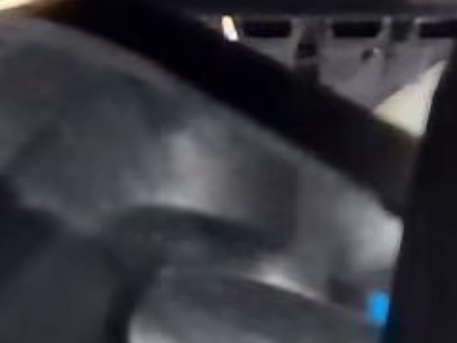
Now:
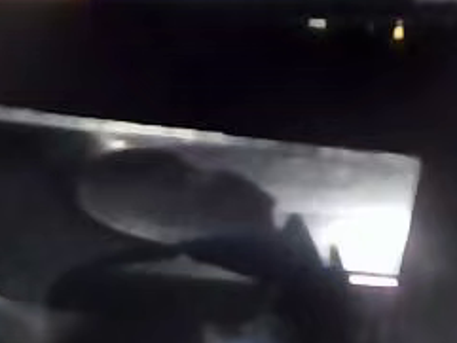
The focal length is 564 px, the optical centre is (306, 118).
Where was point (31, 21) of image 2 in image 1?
moved
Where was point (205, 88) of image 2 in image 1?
moved
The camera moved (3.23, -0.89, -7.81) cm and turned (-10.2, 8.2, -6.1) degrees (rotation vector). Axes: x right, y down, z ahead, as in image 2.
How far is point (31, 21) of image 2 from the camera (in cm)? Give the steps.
Same point in image 1: it moved, so can't triangulate
Estimated depth ≈ 8.8 cm
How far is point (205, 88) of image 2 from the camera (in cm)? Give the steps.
Same point in image 1: it moved, so can't triangulate
Estimated depth ≈ 8.3 cm
